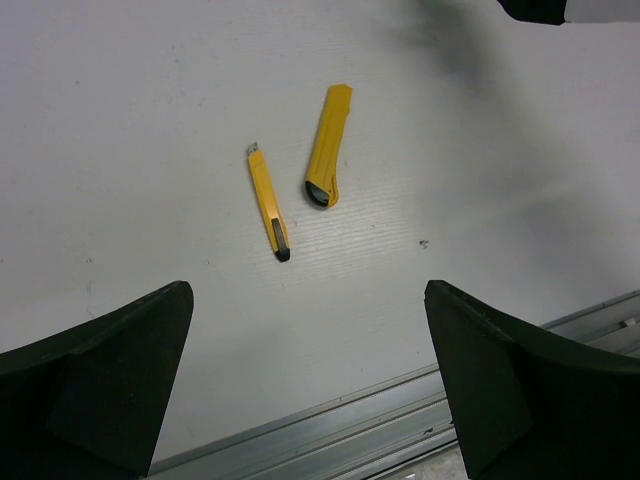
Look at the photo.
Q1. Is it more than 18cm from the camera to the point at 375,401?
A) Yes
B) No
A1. A

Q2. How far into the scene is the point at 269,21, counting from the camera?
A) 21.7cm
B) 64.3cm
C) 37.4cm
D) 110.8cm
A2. C

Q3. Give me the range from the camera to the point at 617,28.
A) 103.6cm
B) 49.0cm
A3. B

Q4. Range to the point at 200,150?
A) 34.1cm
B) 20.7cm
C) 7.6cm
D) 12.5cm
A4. A

